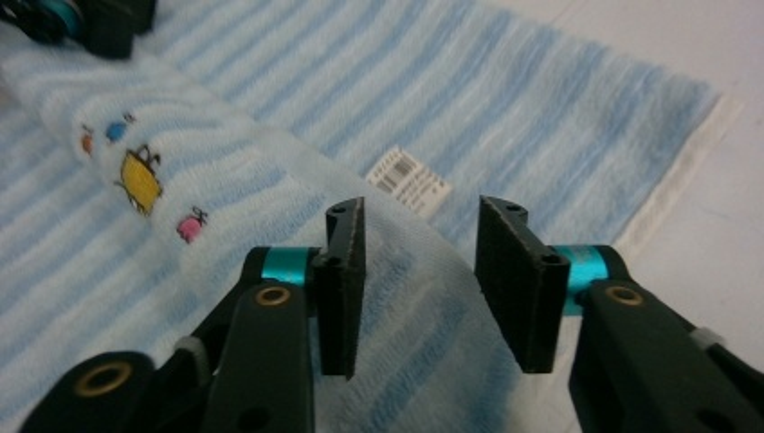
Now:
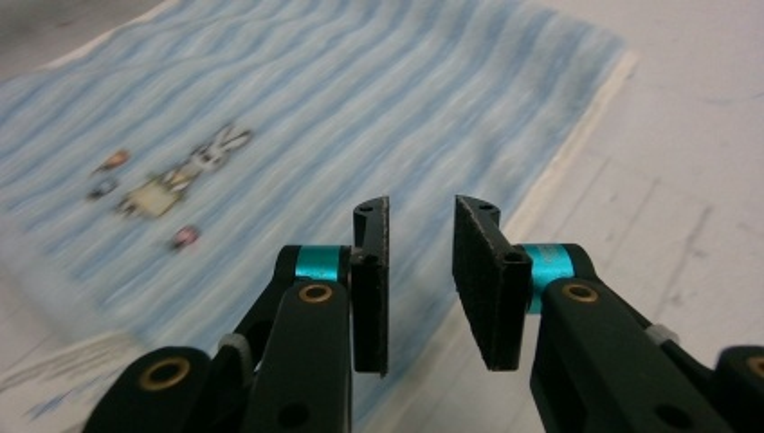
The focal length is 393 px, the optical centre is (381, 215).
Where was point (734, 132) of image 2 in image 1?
out of view
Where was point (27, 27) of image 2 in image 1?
out of view
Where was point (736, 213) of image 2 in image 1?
out of view
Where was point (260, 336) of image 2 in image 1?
on the gripper
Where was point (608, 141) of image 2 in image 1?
hidden
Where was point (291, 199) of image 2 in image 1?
hidden
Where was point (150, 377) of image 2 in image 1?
on the gripper
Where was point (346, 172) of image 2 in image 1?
hidden
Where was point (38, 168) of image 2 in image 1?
out of view
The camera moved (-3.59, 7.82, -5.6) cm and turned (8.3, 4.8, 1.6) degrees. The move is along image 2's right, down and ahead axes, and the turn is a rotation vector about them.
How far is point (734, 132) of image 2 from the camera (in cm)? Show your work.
Same point in image 1: out of view, so can't triangulate
Depth ~ 16.9 cm
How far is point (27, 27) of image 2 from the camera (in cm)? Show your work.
Same point in image 1: out of view, so can't triangulate
Depth ~ 26.4 cm
